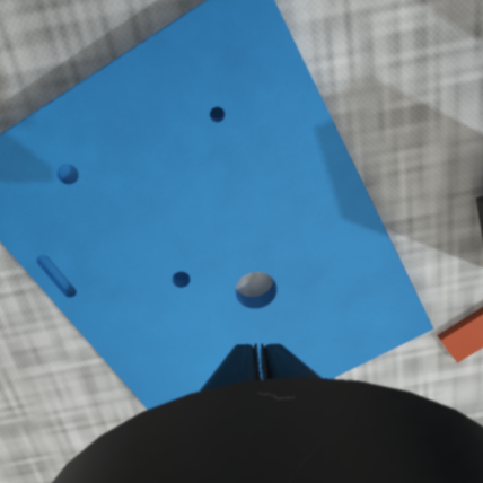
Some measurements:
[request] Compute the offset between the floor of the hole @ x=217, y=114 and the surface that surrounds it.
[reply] 0.7cm
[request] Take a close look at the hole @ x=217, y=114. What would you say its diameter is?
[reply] 0.5cm
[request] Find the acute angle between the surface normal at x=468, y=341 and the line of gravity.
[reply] 0°
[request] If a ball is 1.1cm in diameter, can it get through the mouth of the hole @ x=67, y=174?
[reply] no
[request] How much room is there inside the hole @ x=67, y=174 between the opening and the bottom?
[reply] 0.3cm
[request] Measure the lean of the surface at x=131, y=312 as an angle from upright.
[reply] 90°
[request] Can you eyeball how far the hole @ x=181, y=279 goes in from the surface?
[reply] 0.6cm
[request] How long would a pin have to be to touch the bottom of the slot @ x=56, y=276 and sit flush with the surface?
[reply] 0.4cm
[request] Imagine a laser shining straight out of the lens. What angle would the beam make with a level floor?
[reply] 65°
